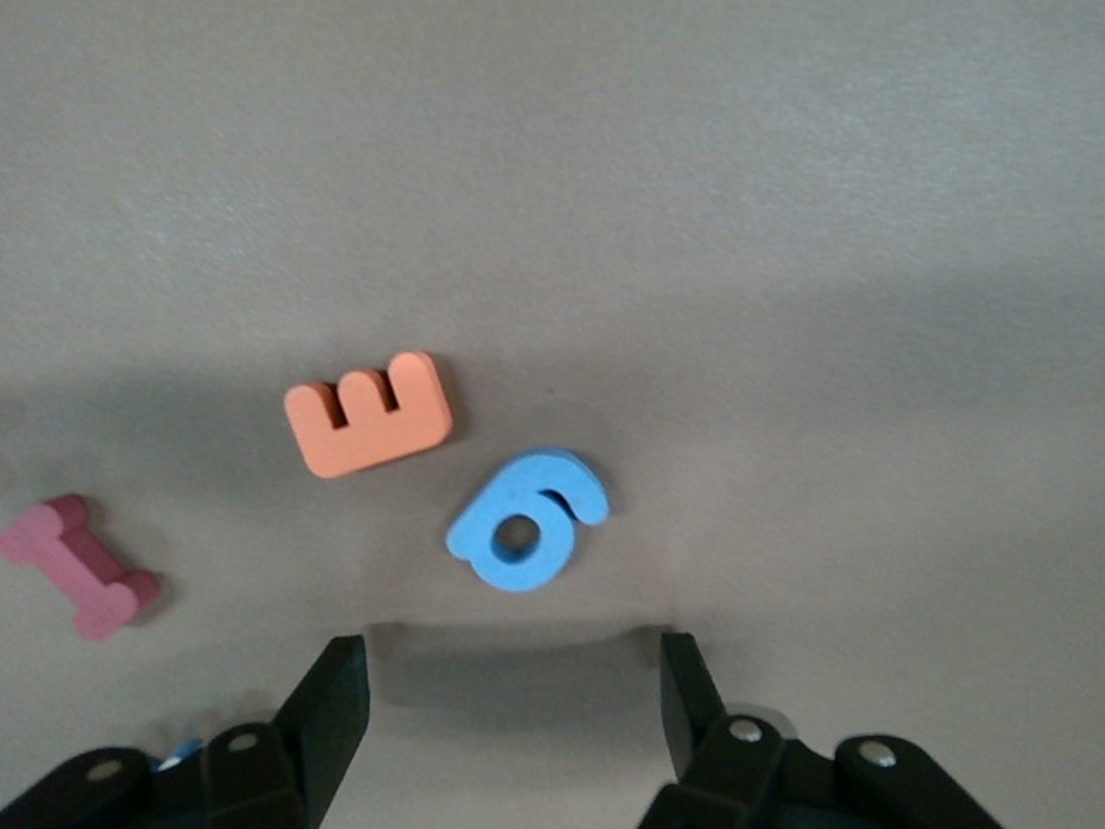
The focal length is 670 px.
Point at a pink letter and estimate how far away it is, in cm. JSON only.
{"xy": [78, 567], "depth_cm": 14.7}
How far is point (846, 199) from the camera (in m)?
0.136
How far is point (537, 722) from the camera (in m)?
0.159
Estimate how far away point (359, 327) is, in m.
0.144
